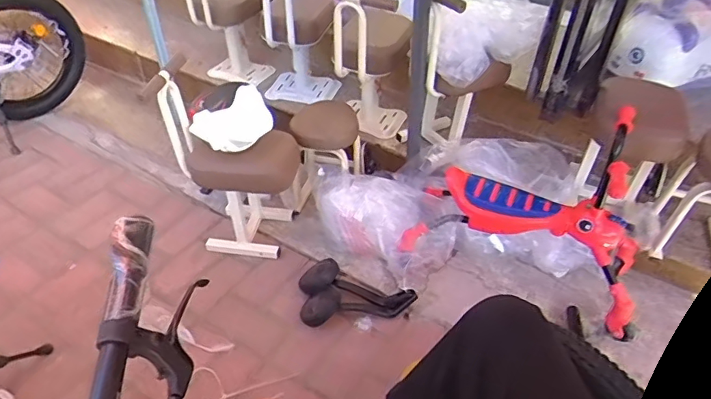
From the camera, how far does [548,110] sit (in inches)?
56.13

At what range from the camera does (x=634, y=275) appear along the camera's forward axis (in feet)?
4.211

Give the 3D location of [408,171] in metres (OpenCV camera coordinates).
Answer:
(0.157, -0.082, 1.512)

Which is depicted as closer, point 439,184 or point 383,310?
point 383,310

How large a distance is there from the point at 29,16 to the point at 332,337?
1.431 meters

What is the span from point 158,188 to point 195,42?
0.780 metres

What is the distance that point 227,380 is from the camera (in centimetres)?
108.3

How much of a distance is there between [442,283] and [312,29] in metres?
0.951

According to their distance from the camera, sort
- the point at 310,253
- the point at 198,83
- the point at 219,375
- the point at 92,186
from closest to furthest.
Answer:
the point at 219,375 → the point at 310,253 → the point at 92,186 → the point at 198,83

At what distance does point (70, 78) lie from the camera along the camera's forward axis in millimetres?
1892

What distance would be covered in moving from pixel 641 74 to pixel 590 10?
764mm

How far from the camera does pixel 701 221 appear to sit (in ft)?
4.128

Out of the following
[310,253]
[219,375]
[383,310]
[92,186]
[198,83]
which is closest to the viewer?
[219,375]

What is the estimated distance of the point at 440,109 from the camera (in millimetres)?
1698

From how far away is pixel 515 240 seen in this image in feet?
4.194

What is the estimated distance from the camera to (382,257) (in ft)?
4.366

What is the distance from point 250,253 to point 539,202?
74.4cm

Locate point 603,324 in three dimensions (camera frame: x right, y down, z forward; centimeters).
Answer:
(58.3, 29.5, 119.7)

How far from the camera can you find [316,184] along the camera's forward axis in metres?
1.344

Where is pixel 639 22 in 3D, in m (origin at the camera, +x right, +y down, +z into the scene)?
(0.794, -0.496, 1.423)

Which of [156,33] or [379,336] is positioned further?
[156,33]

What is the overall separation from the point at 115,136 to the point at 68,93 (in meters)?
0.319

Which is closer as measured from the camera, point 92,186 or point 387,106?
point 92,186
